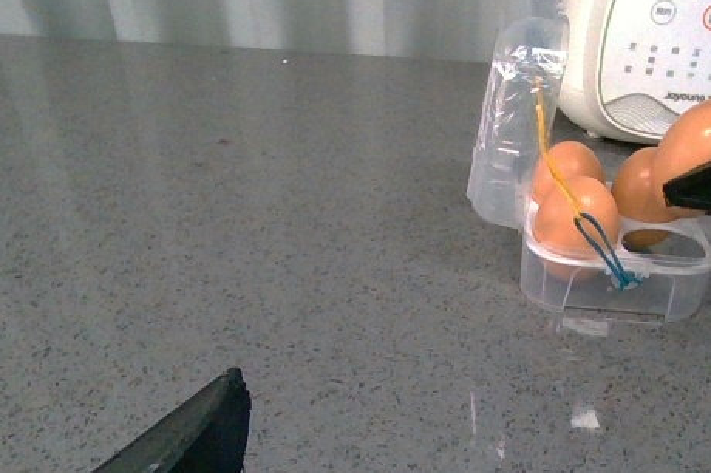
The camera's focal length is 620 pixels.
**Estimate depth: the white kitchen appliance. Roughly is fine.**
17 inches

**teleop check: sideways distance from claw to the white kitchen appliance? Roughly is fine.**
right by 6 inches

